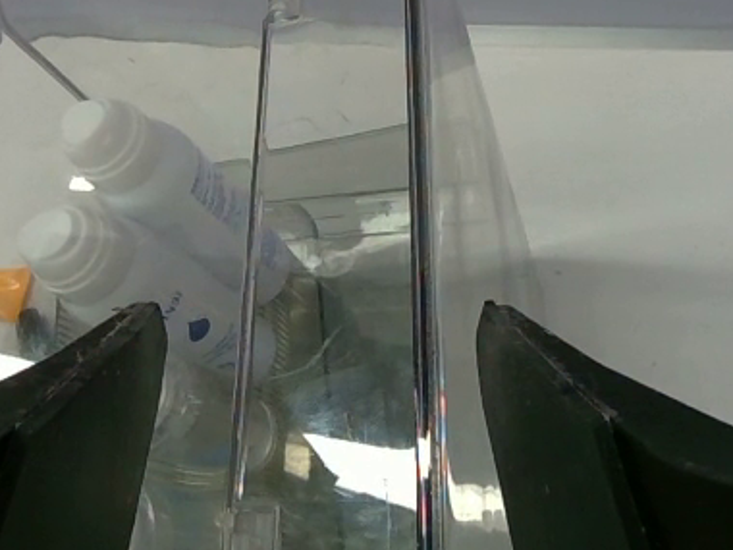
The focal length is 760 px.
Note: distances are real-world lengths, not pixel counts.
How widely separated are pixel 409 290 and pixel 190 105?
18.7 cm

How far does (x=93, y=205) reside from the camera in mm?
267

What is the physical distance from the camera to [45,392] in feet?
0.31

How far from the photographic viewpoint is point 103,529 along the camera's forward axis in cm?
11.1

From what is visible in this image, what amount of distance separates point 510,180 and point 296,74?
13.35 inches

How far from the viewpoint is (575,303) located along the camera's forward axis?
46.4 cm

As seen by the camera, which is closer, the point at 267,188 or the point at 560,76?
the point at 267,188

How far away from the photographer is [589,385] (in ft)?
0.33

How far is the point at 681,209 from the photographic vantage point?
46.5 cm

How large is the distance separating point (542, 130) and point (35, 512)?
469 mm

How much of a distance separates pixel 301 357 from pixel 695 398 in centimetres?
33.5

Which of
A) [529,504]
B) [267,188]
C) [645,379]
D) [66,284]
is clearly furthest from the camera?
[645,379]

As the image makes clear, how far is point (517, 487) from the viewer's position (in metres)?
0.12

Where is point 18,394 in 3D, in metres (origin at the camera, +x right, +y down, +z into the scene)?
(-0.044, 0.015, 0.094)

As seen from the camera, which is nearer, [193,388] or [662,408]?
[662,408]

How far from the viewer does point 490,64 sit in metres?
0.54

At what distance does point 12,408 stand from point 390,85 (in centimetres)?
11.2

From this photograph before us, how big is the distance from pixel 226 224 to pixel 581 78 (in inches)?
12.12

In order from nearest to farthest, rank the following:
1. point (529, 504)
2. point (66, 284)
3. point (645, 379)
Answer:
point (529, 504) → point (66, 284) → point (645, 379)

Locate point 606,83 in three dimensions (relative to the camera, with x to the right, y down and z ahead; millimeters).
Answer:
(160, -128, 509)

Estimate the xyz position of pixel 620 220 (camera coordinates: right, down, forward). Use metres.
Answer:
(0.155, -0.034, 0.474)

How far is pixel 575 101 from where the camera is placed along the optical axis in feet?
1.68

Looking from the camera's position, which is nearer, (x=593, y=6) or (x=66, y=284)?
(x=66, y=284)
